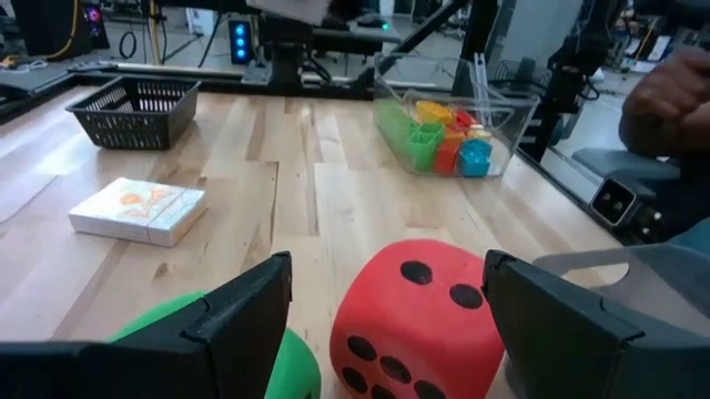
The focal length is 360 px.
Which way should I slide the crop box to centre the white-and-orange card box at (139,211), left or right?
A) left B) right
A) left
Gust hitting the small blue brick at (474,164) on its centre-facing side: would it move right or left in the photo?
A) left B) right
B) right
